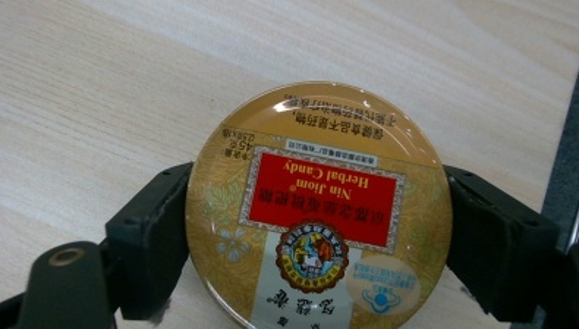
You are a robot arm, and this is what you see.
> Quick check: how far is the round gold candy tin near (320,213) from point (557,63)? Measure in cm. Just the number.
11.5
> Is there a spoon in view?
No, there's no spoon.
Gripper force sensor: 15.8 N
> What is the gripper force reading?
15.8 N
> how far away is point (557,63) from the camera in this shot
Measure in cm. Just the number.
11.8
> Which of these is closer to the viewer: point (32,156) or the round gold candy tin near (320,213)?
round gold candy tin near (320,213)
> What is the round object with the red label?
It is a tin of Nin Jiom Herbal Candy.
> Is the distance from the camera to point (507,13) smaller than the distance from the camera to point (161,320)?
no
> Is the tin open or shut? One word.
Shut
